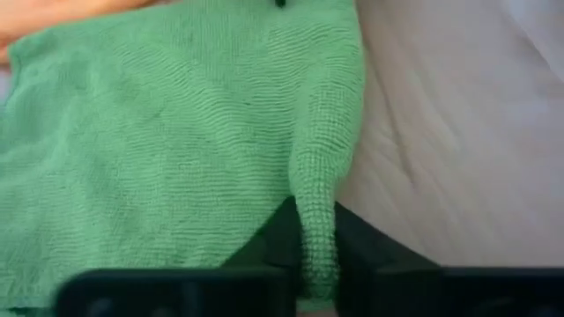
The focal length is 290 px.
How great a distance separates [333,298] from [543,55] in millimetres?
135

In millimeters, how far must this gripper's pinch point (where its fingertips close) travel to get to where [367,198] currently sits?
23

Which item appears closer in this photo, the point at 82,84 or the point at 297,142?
the point at 297,142

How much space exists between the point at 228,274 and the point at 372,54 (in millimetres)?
134

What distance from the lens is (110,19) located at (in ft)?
0.584

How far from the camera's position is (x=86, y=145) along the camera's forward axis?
0.470 ft

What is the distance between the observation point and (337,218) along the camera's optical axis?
0.085 meters

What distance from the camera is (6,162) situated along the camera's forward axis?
0.498ft

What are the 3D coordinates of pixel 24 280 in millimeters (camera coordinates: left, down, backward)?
(110, 51, -120)

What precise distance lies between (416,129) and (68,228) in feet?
0.516

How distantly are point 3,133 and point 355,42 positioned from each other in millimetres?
196

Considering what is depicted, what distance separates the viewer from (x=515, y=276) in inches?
1.37

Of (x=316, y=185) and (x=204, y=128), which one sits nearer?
(x=316, y=185)

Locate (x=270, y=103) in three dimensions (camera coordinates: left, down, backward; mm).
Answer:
(6, -26, -128)

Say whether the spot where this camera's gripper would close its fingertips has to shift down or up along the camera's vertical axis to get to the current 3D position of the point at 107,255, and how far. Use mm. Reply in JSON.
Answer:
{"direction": "down", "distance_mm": 19}

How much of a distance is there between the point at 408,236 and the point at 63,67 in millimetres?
207

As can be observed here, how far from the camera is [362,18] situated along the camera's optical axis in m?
0.151

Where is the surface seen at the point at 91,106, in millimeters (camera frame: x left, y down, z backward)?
(105, -30, -154)

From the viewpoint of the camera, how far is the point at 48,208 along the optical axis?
0.133 metres

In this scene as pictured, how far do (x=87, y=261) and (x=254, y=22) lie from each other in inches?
5.38

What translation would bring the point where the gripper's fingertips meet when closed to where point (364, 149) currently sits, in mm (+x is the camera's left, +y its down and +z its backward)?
(-23, -24, -9)

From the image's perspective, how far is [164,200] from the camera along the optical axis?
120 mm

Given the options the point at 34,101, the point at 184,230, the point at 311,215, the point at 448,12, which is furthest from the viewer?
the point at 34,101

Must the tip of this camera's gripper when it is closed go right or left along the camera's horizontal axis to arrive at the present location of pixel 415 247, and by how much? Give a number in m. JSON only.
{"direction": "right", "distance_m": 0.036}

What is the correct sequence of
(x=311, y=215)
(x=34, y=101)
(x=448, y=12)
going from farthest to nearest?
(x=34, y=101) → (x=448, y=12) → (x=311, y=215)

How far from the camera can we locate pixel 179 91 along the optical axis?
142 mm

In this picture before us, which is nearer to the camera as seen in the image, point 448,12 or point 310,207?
point 310,207
